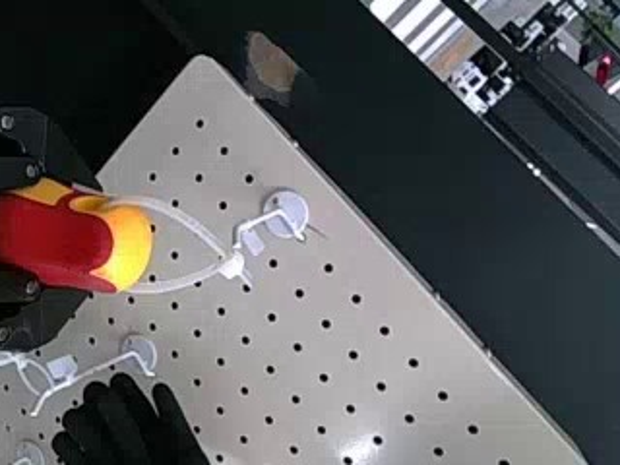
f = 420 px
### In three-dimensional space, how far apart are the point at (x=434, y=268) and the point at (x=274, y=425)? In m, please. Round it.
roughly 0.17 m

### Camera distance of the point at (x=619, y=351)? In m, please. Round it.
roughly 0.29 m

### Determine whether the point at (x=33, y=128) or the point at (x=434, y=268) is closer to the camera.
the point at (x=33, y=128)

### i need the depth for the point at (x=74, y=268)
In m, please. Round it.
roughly 0.11 m

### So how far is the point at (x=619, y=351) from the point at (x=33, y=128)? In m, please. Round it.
roughly 0.35 m

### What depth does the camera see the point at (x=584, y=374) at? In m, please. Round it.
roughly 0.30 m

